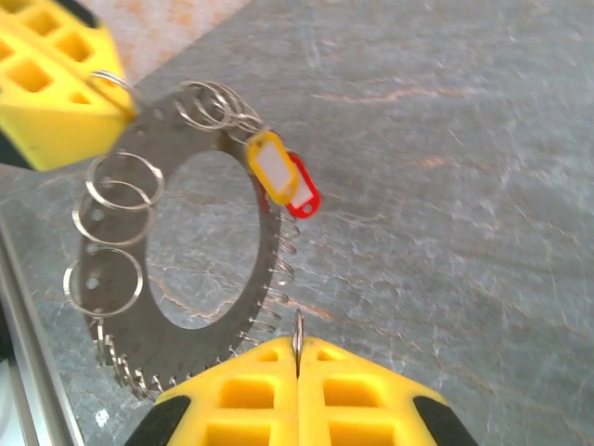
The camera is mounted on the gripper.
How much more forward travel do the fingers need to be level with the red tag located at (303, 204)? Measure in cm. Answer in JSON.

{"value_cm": 12.5}

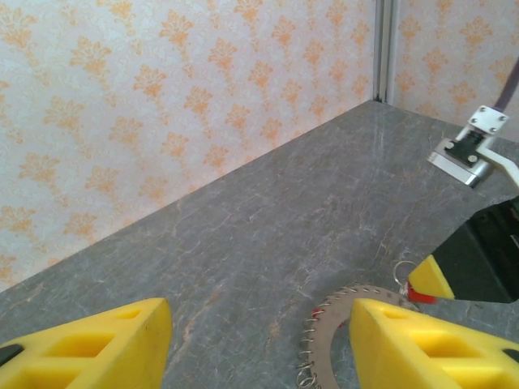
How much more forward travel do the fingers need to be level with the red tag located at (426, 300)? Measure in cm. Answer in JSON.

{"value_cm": 13.4}

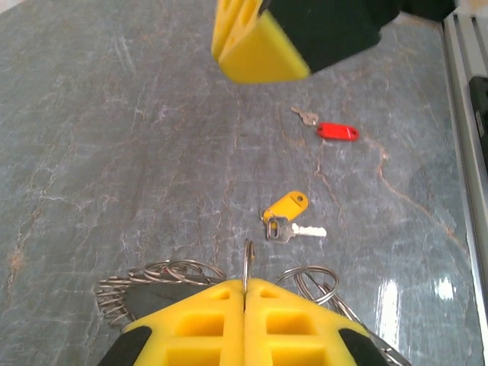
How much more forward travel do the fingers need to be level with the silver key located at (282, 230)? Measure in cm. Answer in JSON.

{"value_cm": 15.2}

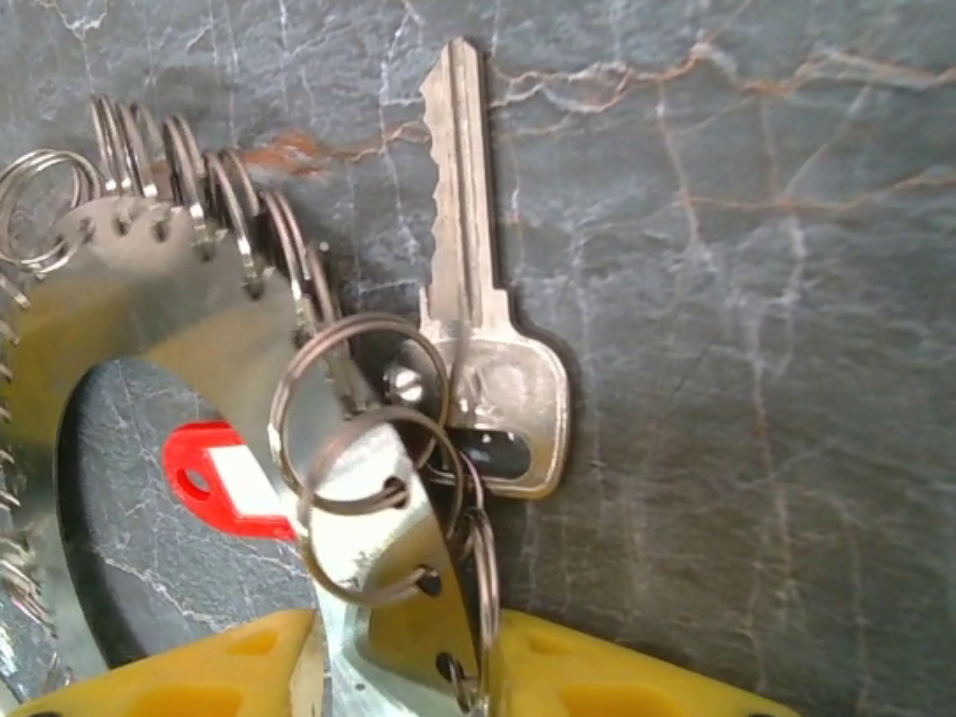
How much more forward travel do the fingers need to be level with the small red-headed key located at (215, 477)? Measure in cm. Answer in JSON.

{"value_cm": 2.6}

